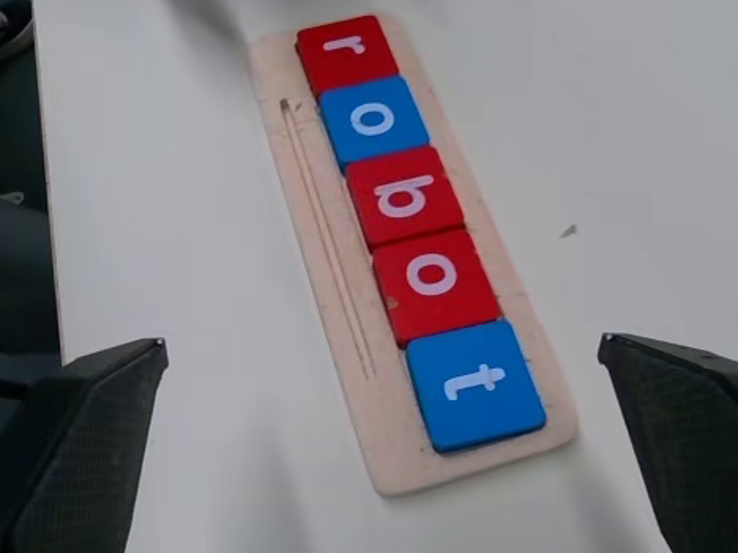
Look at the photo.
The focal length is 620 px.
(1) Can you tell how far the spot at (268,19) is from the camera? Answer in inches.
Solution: Depth: 9.3 in.
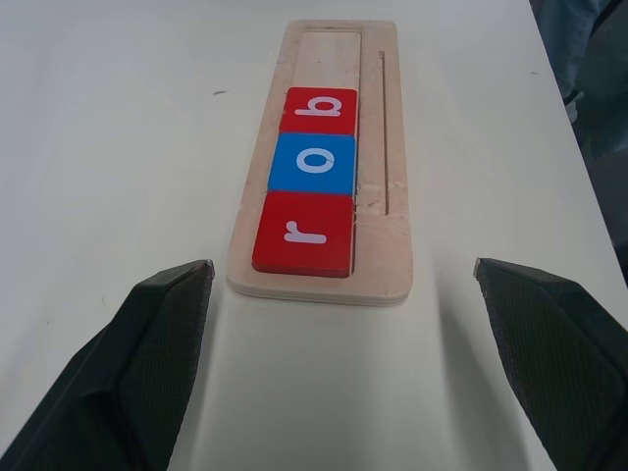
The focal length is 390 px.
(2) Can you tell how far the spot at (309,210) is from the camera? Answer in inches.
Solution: Depth: 5.0 in.
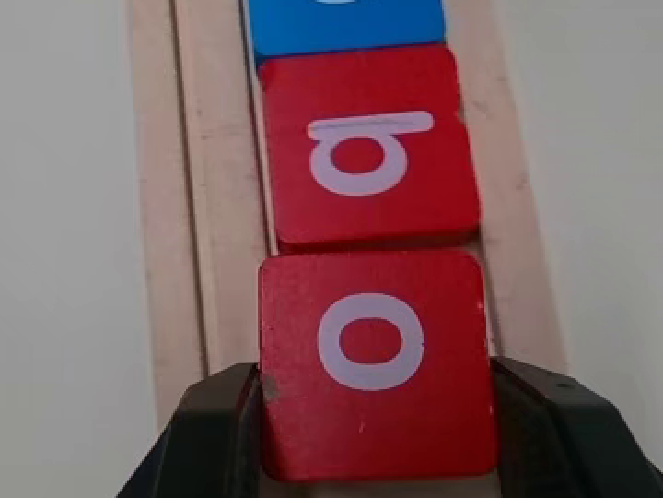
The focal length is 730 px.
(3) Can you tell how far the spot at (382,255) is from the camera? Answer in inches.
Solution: Depth: 3.6 in.
